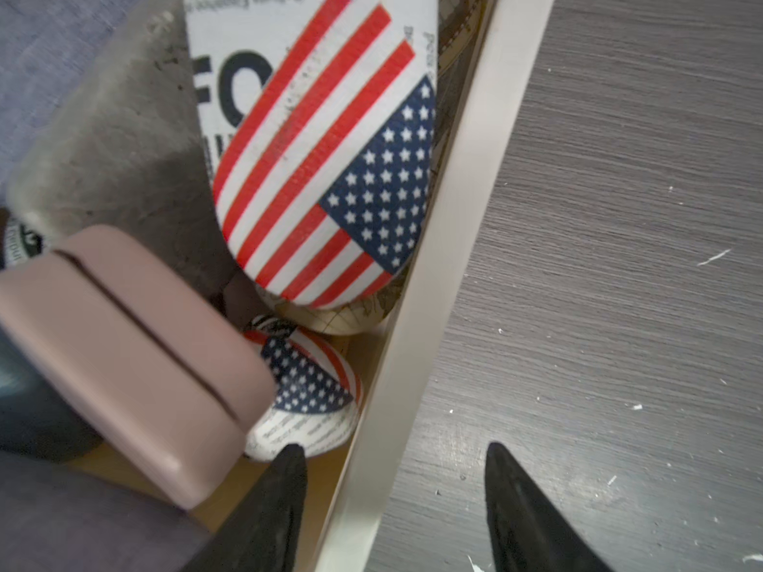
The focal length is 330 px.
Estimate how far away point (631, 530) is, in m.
0.248
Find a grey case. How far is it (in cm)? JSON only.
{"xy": [115, 151], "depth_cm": 10.0}
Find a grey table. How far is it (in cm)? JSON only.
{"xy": [643, 302], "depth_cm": 24.0}
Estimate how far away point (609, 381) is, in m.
0.245
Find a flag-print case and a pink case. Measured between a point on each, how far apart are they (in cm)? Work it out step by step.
Flag-print case: pixel (331, 166), depth ≈ 8.2 cm
Pink case: pixel (130, 349), depth ≈ 7.5 cm
Difference across the image ≈ 6.2 cm
Depth difference = 8.2 − 7.5 = 0.7 cm
Straight-line distance = √(difference across the image² + depth difference²) = √(6.2² + 0.7²) = 6.2 cm
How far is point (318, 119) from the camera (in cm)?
7.9
